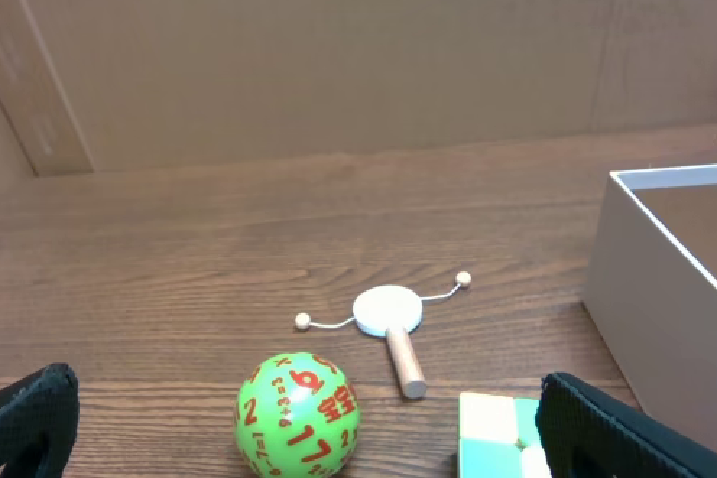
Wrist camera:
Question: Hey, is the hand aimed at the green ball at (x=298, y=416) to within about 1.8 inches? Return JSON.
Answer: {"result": false}

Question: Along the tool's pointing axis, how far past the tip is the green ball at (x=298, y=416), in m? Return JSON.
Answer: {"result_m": 0.084}

